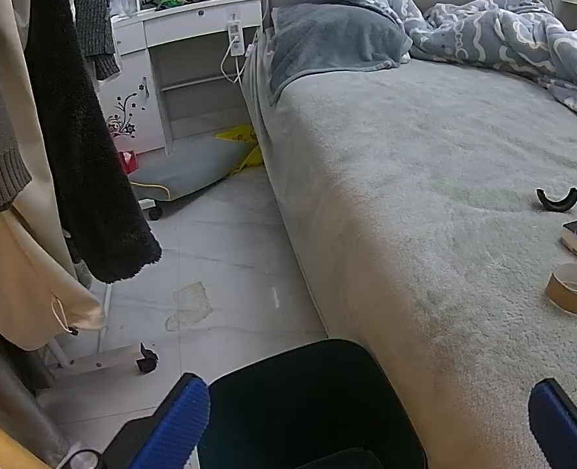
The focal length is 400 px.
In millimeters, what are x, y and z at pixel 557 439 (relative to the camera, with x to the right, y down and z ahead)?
(64, 50, 72)

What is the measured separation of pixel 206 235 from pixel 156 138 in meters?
0.695

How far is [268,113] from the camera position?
1134 millimetres

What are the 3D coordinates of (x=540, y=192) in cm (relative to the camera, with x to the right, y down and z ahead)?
(28.0, -5.3, 38.8)

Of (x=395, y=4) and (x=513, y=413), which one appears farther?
(x=395, y=4)

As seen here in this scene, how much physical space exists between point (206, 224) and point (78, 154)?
76.3 centimetres

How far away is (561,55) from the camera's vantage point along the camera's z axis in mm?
732

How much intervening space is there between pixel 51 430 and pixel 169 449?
0.751 meters

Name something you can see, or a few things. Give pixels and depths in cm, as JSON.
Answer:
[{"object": "bin", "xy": [304, 441], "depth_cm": 56.6}]

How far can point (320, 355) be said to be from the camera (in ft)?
1.533

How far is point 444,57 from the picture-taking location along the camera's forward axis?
1.072 meters

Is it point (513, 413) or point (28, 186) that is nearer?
point (513, 413)

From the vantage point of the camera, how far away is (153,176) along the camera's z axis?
1381mm

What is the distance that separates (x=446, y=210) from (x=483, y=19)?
34.24 inches

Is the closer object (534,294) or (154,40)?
(534,294)

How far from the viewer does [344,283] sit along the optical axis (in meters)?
0.517

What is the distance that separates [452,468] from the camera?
0.862 feet

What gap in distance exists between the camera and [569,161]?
47.1cm
